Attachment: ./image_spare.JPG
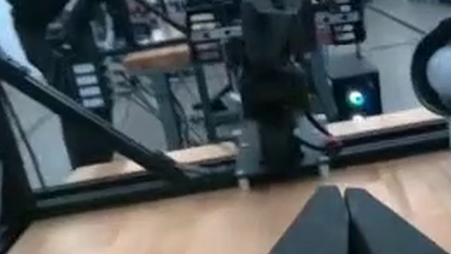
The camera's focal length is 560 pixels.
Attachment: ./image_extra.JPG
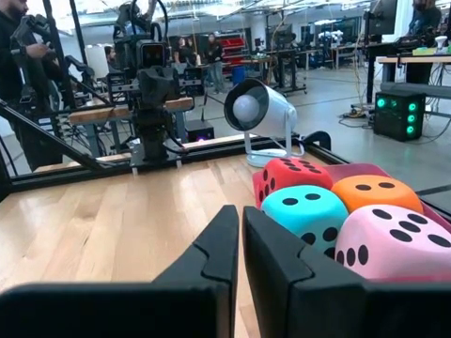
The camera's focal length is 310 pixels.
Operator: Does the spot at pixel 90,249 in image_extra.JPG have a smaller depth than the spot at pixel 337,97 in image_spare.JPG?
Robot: yes
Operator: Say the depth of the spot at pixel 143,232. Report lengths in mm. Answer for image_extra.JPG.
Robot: approximately 470 mm
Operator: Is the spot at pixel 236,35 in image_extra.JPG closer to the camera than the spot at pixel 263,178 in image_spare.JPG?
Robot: no
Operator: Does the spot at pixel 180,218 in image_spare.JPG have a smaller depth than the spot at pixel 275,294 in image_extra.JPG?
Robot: no
